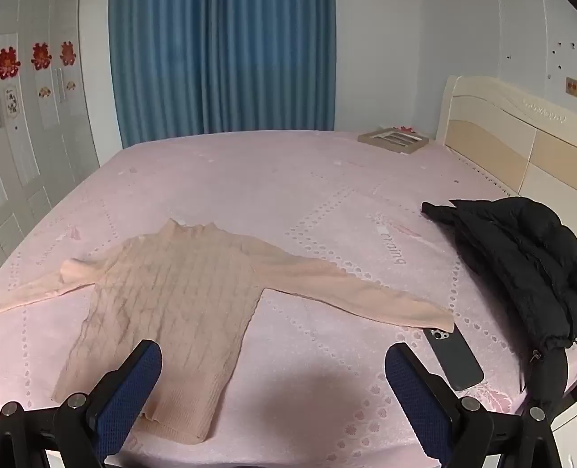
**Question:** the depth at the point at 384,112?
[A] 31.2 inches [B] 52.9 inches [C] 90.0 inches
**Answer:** [C]

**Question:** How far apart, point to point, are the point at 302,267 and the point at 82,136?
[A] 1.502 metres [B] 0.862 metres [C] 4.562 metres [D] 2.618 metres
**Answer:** [D]

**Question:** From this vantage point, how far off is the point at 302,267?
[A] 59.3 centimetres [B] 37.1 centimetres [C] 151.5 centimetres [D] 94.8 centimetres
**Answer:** [A]

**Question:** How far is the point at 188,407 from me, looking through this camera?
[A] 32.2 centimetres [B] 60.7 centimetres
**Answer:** [A]

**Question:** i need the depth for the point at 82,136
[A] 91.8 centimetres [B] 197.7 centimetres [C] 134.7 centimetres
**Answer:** [B]

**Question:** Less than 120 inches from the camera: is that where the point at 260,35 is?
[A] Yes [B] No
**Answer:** [A]

